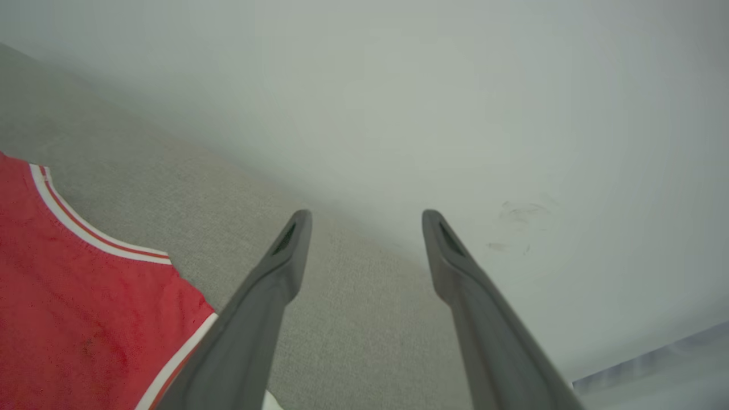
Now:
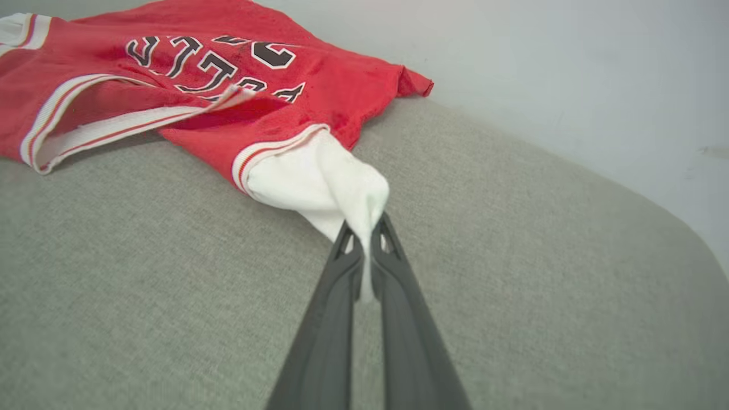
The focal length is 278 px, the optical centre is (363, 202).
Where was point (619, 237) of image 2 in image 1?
[413, 316]
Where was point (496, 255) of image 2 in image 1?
[319, 337]
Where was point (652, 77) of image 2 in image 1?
[454, 199]
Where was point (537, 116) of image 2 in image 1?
[388, 215]
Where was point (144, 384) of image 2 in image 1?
out of view
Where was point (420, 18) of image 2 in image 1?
[303, 137]
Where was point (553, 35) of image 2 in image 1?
[392, 165]
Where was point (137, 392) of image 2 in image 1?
out of view
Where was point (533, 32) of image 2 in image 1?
[380, 161]
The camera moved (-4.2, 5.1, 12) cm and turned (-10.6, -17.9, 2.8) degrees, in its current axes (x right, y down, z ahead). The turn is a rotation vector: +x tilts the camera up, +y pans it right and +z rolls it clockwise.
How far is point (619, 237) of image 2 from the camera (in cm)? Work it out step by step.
Same point in image 1: (413, 316)
Lens distortion: too large to triangulate
Estimated depth ≈ 25.0 cm
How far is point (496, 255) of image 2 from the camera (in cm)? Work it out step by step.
Same point in image 1: (319, 337)
Lens distortion: small
With the camera's turn undone = (319, 337) rotated by (10.6, 17.9, -2.8) degrees = (412, 278)
Disparity in x = 412 − 496 = -84 px
Pixels from centre = 412 − 363 = 49 px
Depth = (focal length × move right − pixels from centre × move ahead) ÷ disparity = (278 × (-4.2) − 49 × 12) ÷ (-84) = (-1167.6 − 588) ÷ (-84) = -1755.6 ÷ (-84) = 20.9 cm
